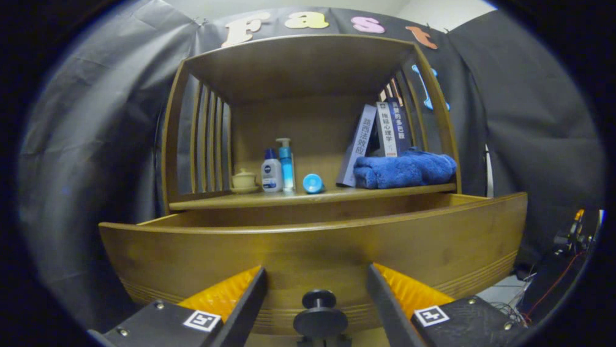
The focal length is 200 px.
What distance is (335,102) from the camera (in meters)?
0.684

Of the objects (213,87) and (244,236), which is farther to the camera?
(213,87)

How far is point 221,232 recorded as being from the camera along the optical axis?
0.147 metres

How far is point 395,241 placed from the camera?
14.3 cm

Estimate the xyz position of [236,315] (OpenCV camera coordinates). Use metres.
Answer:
(-0.037, 0.079, 0.070)

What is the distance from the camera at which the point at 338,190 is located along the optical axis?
38.8 cm

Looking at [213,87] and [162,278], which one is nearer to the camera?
[162,278]

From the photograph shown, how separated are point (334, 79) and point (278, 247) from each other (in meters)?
0.581

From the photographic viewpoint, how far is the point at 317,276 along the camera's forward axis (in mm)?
141

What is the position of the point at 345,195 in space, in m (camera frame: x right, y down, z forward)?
(0.056, 0.037, 0.297)

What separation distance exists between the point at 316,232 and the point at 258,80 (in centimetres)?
55.0

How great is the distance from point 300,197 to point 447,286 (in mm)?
243

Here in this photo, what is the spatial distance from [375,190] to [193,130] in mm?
431

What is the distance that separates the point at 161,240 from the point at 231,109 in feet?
2.132

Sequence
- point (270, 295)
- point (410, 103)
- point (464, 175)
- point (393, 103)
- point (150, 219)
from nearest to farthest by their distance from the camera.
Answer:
point (270, 295) → point (410, 103) → point (393, 103) → point (150, 219) → point (464, 175)

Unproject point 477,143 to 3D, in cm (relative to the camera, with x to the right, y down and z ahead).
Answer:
(84.8, -20.7, 73.6)

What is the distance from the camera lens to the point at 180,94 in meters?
0.343

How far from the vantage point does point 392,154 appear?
484 mm

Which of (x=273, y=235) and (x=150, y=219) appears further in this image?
(x=150, y=219)

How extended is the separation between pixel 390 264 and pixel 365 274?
23 mm

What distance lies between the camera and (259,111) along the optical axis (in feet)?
2.265

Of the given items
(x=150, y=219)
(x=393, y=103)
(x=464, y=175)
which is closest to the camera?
(x=393, y=103)

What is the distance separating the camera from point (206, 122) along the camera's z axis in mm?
484
